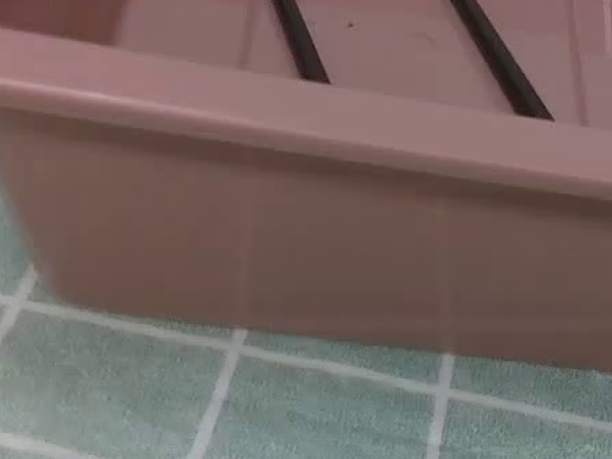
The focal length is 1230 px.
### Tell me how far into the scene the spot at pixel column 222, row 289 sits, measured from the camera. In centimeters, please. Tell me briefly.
The distance from the camera to the spot at pixel column 222, row 289 is 26.3 centimeters.

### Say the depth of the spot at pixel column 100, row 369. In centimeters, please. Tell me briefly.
Looking through the camera, the spot at pixel column 100, row 369 is about 26.8 centimeters away.

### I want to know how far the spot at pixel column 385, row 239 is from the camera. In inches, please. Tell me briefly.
The spot at pixel column 385, row 239 is at a depth of 9.4 inches.

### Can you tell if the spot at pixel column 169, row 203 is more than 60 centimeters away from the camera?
nope

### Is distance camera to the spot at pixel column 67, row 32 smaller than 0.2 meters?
nope

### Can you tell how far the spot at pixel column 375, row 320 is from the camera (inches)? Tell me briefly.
From the lens, the spot at pixel column 375, row 320 is about 10.6 inches away.

